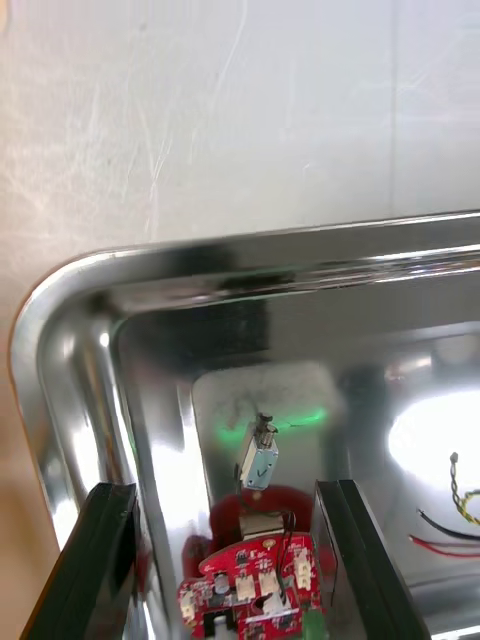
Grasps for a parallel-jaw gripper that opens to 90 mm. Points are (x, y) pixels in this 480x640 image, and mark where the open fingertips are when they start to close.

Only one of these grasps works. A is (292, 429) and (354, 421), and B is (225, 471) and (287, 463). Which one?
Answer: B

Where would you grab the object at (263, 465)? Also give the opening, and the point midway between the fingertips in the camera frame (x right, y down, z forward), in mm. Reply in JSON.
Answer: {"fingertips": [[222, 447], [291, 461]], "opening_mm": 34, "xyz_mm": [12, 66, 179]}

